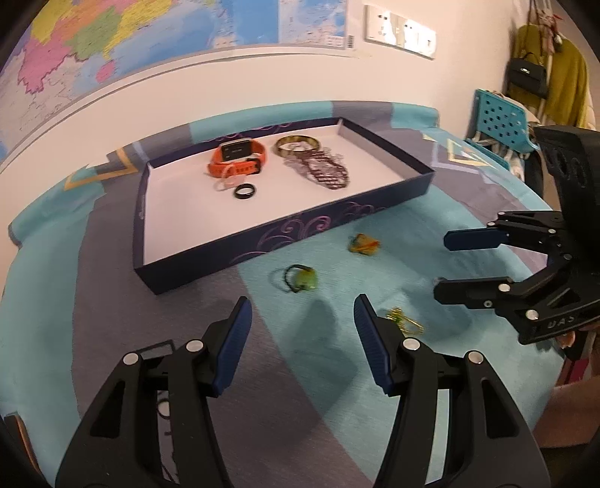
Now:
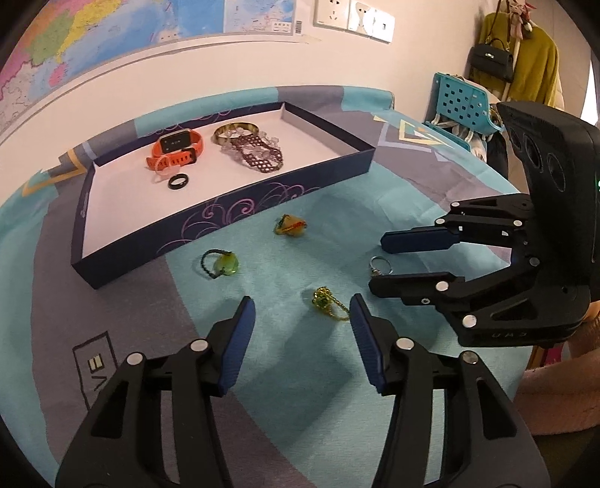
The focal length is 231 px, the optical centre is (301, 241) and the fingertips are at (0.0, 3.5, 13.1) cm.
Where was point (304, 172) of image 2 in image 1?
[377, 193]
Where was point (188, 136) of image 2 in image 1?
[249, 145]
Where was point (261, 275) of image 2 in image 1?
[339, 291]
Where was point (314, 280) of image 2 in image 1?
[388, 297]
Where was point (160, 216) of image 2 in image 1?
[237, 227]
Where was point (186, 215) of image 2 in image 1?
[266, 228]
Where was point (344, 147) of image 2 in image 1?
[404, 167]
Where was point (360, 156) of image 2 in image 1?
[421, 179]
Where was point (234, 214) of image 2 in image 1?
[310, 230]
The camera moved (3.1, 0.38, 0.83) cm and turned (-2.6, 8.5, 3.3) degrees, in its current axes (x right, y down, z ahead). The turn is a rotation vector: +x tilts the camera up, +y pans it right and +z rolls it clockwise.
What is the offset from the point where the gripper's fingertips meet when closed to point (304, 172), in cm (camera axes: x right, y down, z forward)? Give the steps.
In image 1: (377, 193)
Lens distortion: too large to triangulate
Depth: about 18.6 cm
Right of the camera: about 0.2 cm
Down from the camera: about -5.7 cm
Offset = (right, down, depth) - fingertips = (0.2, -5.7, 18.6) - (0.0, 3.5, 13.1) = (0.2, -9.2, 5.5) cm
Would closing now pinch that exact spot? no
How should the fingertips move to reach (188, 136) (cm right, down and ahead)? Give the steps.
In image 1: (249, 145)
Lens distortion: too large to triangulate
Depth: about 24.4 cm
Right of the camera: about -14.2 cm
Down from the camera: about -13.2 cm
Offset = (right, down, depth) - fingertips = (-14.2, -13.2, 24.4) - (0.0, 3.5, 13.1) = (-14.2, -16.7, 11.3) cm
Would closing now pinch that exact spot? no
